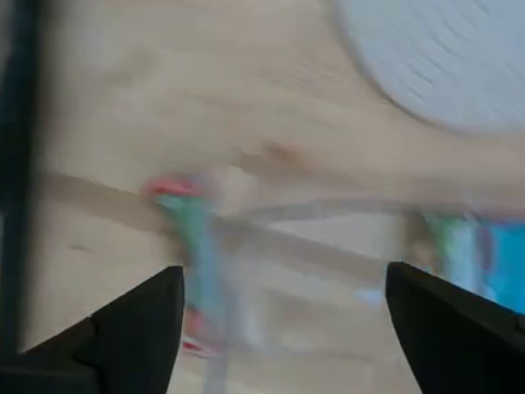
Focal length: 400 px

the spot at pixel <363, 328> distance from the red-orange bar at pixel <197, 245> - 5.7in.
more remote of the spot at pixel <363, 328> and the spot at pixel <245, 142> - The spot at pixel <363, 328>.
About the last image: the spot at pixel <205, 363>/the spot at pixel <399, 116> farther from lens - The spot at pixel <205, 363>.
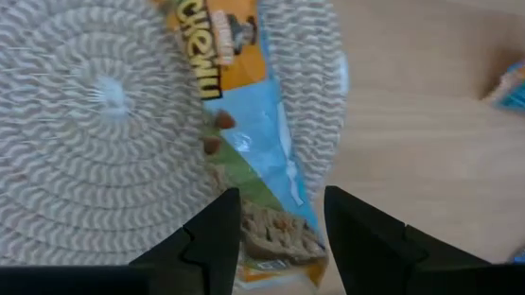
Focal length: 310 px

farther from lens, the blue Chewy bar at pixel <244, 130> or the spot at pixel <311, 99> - The spot at pixel <311, 99>.
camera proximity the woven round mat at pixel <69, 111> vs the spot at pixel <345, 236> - The spot at pixel <345, 236>.
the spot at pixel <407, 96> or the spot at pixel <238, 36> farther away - The spot at pixel <407, 96>.
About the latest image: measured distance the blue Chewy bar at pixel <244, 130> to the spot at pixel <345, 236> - 1.9in.
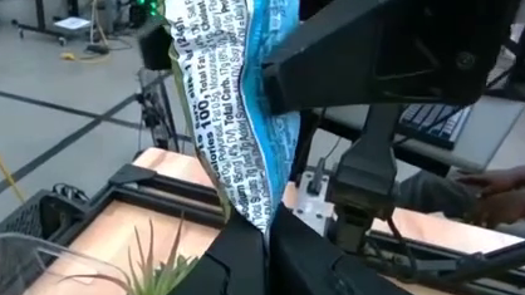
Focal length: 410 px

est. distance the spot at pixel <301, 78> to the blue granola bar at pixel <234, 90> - 0.6in.
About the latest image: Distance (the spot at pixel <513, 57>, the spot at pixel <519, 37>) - 0.3in.
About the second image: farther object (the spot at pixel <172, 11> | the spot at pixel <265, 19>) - The spot at pixel <265, 19>.
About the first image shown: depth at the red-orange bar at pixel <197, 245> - 11.6in.
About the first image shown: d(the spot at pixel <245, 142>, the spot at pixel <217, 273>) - 4.0in.
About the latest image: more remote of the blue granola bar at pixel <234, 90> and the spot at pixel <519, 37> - The spot at pixel <519, 37>.
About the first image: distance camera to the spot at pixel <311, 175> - 10.8in.
